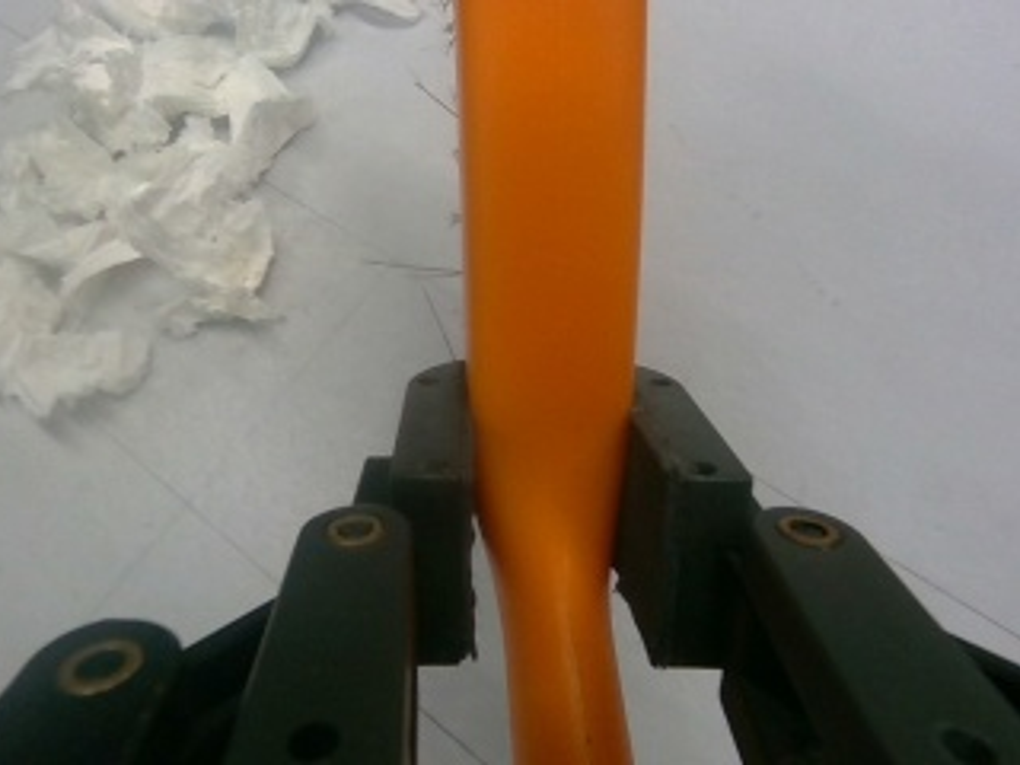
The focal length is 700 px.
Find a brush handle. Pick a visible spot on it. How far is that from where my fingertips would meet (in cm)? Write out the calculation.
Where the fingertips would meet: at (531, 422), depth: about 11.2 cm
Brush handle: at (553, 240), depth: about 8.5 cm
Ahead = object depth - fingertip depth = 8.5 - 11.2 = -2.7 cm
Right of the fingertips: about 0.0 cm
Down from the fingertips: about -2.4 cm
Straight-line distance = sqrt(ahead^2 + right^2 + down^2) = sqrt((-2.7)^2 + 0.0^2 + (-2.4)^2) = 3.6 cm
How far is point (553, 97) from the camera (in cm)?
8.0
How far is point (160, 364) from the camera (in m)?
0.207
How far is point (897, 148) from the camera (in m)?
0.206
